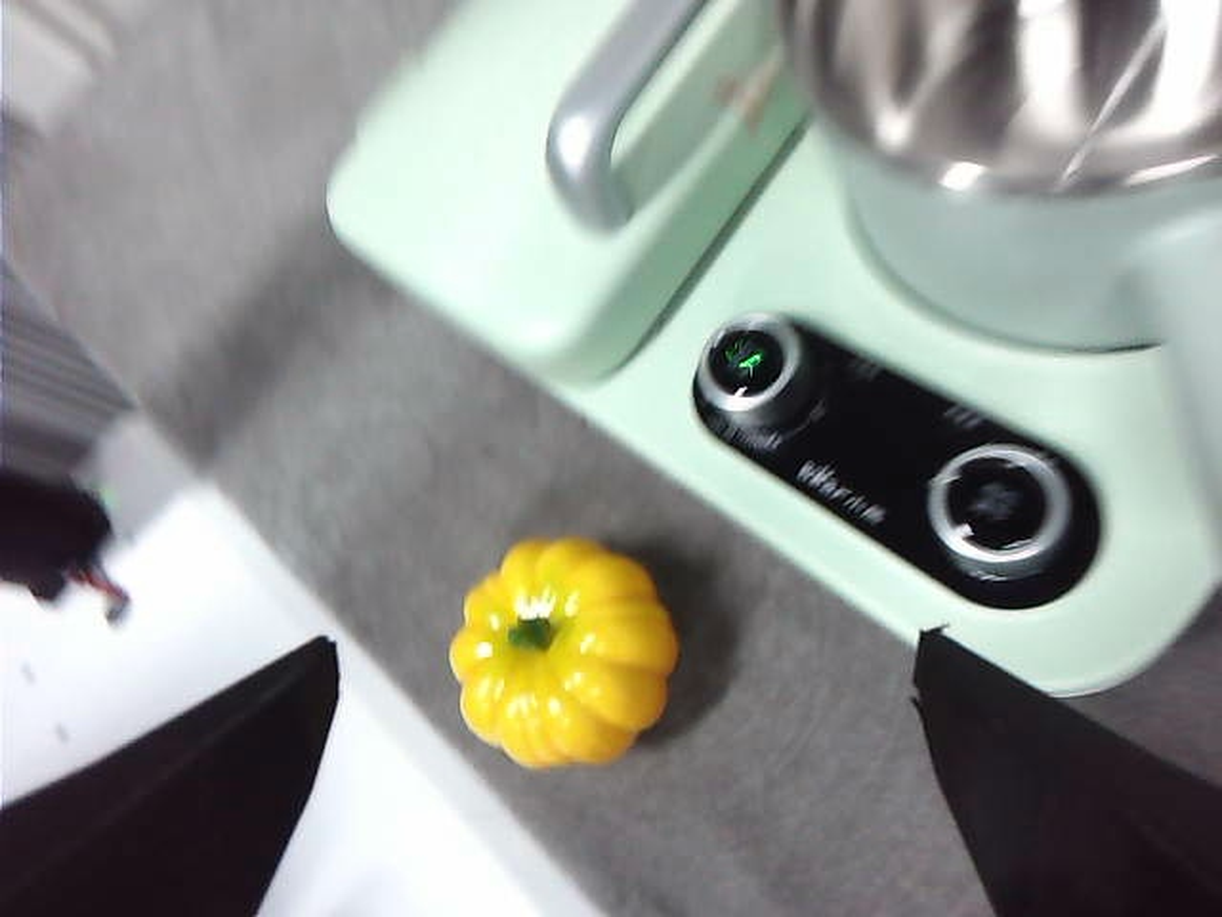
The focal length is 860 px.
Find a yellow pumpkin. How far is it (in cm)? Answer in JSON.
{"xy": [566, 648], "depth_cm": 29.3}
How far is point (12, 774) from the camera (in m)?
0.46
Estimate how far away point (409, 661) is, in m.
0.38
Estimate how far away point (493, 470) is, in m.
0.40
